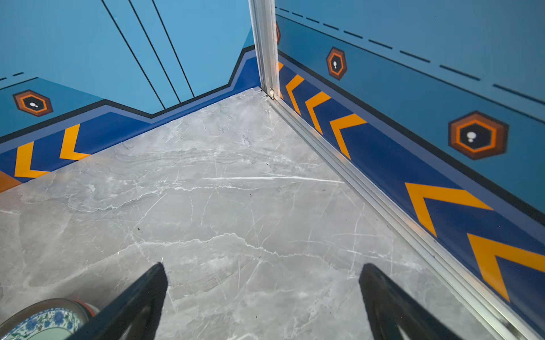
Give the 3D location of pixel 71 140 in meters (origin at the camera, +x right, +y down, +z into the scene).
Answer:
(-0.410, -0.047, 0.401)

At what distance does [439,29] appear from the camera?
17.8cm

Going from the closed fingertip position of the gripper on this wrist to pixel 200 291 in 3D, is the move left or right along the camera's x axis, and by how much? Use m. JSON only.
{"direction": "left", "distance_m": 0.077}

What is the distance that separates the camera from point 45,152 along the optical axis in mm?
392

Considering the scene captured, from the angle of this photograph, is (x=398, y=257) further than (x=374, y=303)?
Yes

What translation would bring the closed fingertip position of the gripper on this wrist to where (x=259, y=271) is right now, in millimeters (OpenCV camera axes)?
(-7, 71, 138)

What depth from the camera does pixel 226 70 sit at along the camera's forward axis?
0.47m

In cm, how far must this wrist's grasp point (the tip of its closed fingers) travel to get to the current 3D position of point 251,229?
17.6

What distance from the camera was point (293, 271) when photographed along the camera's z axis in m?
0.23

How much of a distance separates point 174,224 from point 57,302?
0.13 meters

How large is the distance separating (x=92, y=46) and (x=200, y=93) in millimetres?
201

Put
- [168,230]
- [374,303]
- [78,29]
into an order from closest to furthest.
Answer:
1. [374,303]
2. [168,230]
3. [78,29]

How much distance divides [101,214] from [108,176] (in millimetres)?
82

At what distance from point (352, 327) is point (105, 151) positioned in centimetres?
51.3

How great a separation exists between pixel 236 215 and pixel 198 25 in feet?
1.19

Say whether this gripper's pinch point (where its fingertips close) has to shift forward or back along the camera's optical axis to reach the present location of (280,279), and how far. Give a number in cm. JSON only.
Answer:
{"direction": "forward", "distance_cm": 13.0}

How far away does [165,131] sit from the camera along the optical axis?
0.43 meters

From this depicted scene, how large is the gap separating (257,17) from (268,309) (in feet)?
1.58

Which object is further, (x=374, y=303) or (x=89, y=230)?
(x=89, y=230)

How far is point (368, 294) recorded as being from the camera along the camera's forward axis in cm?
8.9

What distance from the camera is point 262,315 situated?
206 mm

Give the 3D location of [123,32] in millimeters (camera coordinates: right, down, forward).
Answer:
(-254, -222, 341)

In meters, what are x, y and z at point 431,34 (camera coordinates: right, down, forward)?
(0.161, -0.118, 0.184)

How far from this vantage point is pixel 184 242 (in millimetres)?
266

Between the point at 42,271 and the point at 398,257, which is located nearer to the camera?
the point at 398,257

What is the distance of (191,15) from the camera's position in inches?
14.63

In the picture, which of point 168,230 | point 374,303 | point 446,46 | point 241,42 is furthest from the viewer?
point 241,42
